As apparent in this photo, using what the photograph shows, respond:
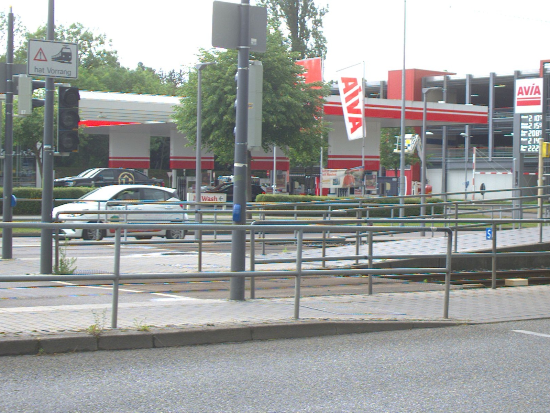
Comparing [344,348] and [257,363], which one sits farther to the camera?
[344,348]

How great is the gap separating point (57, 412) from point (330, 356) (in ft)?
10.3

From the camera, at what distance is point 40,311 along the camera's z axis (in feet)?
37.9

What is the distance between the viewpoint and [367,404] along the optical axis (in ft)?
26.3

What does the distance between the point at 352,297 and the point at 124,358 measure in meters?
4.86

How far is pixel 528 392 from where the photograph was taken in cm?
859

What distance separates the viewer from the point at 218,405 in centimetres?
780

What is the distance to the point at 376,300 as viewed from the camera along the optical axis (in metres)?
13.6

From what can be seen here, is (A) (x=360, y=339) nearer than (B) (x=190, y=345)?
No

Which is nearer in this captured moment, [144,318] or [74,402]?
[74,402]

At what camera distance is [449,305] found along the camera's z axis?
1356 centimetres

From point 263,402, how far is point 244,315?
12.3 feet

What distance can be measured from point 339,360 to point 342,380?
91cm

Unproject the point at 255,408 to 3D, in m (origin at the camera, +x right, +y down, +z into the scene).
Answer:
(-0.13, 1.31, 7.73)

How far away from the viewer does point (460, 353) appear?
34.1ft

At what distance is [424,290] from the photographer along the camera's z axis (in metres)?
14.9

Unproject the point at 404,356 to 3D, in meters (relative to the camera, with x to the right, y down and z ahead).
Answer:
(1.10, 1.26, 10.00)

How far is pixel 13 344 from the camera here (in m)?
9.10

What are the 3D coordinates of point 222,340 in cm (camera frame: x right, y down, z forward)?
(-45, 114, 1013)

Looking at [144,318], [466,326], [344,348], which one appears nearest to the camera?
[344,348]

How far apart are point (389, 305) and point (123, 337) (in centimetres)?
448

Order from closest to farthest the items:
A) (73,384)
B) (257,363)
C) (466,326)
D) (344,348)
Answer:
(73,384)
(257,363)
(344,348)
(466,326)

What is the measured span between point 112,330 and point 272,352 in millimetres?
1367
